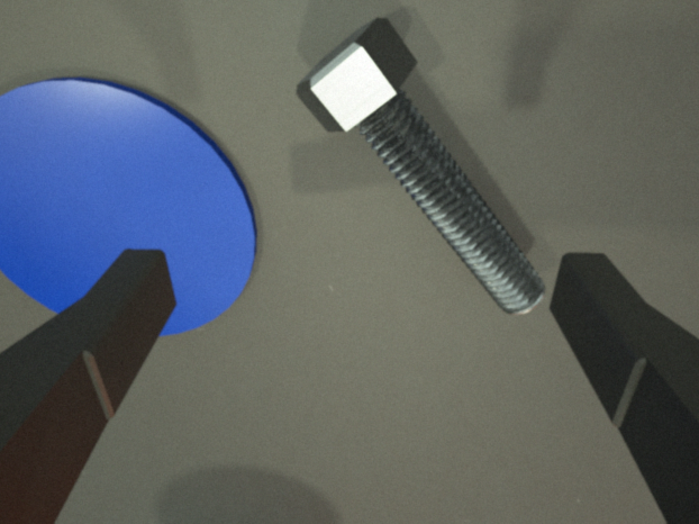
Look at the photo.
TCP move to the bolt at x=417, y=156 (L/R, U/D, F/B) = Right by 1.4 centimeters, then up by 1.7 centimeters, then forward by 3.0 centimeters.
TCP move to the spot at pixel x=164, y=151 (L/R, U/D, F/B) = Left by 5.8 centimeters, then up by 1.2 centimeters, then forward by 4.6 centimeters.
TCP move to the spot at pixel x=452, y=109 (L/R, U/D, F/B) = Right by 2.5 centimeters, then up by 2.5 centimeters, then forward by 4.8 centimeters.
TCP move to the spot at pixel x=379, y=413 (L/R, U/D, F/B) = Right by 0.8 centimeters, then down by 10.5 centimeters, then forward by 5.1 centimeters.
